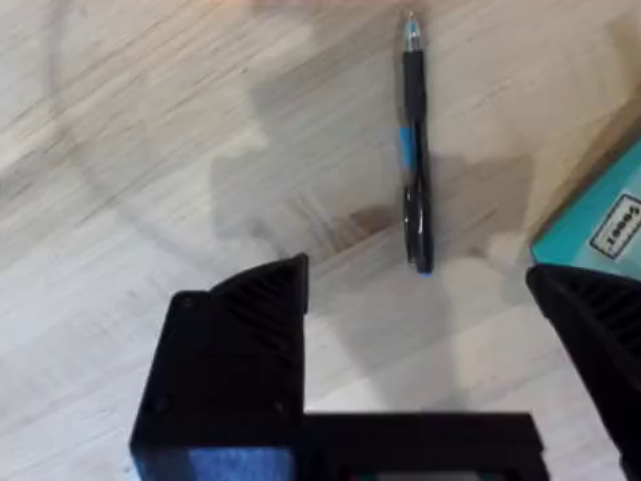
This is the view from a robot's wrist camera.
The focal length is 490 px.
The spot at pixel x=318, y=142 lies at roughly 10.9 inches from the camera.
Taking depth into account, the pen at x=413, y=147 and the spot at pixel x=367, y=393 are 6.8 inches apart.
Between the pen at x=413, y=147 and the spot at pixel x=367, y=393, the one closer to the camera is the pen at x=413, y=147.
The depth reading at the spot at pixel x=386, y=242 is 11.8 inches.
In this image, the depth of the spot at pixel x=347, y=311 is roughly 12.4 inches.
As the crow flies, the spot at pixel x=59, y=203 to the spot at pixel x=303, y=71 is 6.2 inches.
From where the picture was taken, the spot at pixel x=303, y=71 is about 10.3 inches away.
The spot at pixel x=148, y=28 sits 9.8 inches from the camera.
